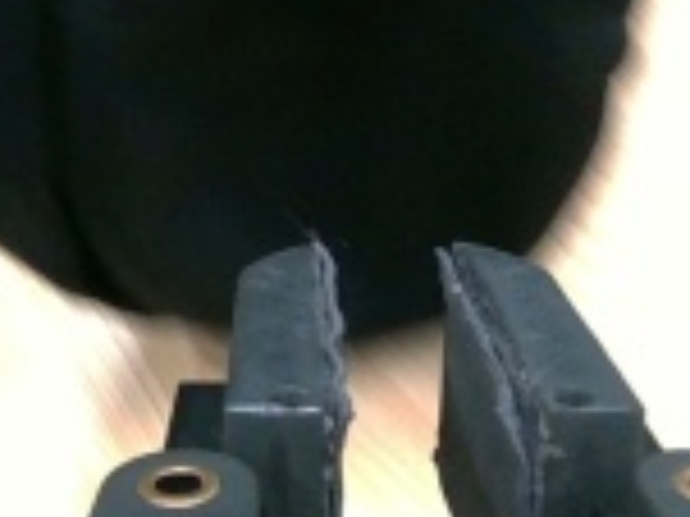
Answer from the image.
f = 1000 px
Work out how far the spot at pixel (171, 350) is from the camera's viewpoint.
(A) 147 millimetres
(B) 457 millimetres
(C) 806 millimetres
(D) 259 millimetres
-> D
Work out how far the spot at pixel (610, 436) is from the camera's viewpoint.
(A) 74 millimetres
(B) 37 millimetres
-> A
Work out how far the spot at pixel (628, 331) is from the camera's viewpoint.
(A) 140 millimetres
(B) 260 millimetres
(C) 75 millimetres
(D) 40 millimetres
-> B
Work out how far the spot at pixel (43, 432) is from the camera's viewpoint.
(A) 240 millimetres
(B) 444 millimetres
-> A
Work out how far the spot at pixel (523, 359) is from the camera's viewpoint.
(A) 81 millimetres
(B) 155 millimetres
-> A
